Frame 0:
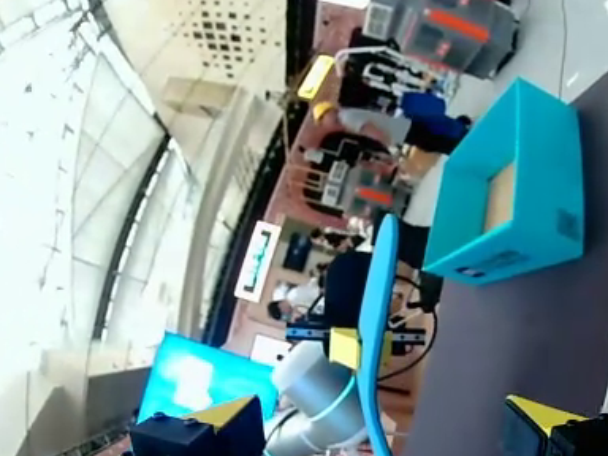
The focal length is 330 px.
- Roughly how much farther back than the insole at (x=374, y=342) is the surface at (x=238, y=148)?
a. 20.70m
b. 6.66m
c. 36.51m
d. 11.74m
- b
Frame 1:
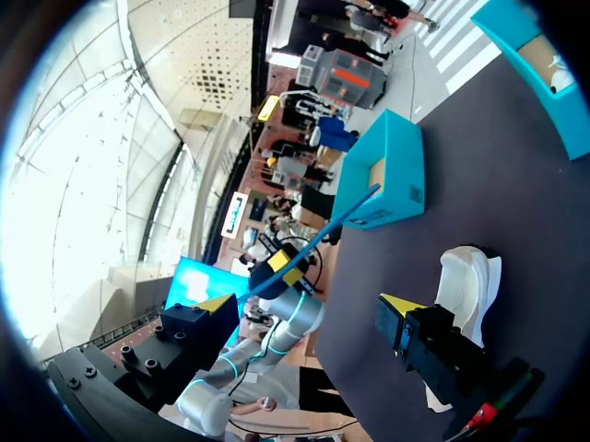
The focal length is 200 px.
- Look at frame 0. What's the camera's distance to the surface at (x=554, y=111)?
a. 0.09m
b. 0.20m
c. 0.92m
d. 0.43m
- d
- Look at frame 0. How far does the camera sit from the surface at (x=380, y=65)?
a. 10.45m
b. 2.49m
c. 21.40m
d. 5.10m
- d
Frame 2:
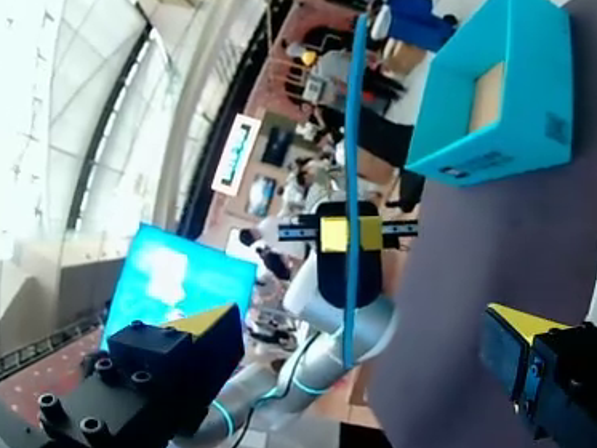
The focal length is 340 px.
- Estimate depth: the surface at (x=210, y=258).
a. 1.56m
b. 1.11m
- a
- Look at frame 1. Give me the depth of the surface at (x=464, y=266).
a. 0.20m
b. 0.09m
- a
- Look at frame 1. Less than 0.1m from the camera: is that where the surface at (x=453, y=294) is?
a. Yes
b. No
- b
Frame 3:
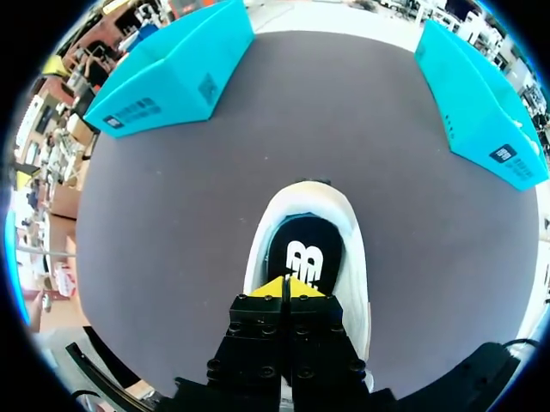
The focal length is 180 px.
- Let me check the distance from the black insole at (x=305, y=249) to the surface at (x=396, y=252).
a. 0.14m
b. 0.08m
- a
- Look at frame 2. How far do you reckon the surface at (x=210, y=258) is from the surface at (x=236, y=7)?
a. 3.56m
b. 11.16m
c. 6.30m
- c
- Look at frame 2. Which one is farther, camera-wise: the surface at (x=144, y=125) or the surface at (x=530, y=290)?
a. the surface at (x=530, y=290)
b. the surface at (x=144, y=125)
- b
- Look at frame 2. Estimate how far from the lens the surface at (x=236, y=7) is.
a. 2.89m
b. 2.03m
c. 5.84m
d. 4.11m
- c
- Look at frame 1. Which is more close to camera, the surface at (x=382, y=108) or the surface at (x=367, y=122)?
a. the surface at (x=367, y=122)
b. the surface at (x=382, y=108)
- b
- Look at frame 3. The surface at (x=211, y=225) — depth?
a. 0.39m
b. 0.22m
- b
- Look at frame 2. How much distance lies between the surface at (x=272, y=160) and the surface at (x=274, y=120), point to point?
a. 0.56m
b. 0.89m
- b
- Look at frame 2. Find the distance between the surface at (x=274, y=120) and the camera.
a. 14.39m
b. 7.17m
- b
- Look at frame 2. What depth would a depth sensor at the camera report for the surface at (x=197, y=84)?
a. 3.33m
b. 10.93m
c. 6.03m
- c
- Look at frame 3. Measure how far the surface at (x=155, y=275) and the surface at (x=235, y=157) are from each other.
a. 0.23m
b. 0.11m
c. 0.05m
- a
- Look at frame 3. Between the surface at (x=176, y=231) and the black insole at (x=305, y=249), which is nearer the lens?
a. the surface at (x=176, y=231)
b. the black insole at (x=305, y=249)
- b
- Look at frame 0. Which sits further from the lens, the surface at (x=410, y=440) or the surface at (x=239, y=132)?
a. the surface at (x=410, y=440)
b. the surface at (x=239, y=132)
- b
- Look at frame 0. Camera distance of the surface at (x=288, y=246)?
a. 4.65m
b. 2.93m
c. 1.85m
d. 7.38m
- d
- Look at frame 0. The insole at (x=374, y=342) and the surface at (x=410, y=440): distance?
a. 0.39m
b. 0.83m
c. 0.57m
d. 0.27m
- b
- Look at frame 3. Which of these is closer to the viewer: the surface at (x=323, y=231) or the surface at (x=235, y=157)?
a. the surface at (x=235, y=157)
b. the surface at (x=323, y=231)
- b
